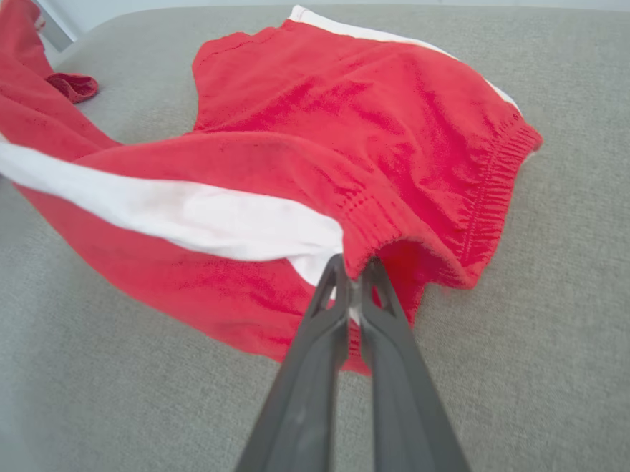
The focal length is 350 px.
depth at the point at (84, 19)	0.86 metres
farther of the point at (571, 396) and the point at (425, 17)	the point at (425, 17)
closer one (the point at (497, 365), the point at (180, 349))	the point at (497, 365)
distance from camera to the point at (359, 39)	0.28 metres
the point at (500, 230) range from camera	0.16 metres
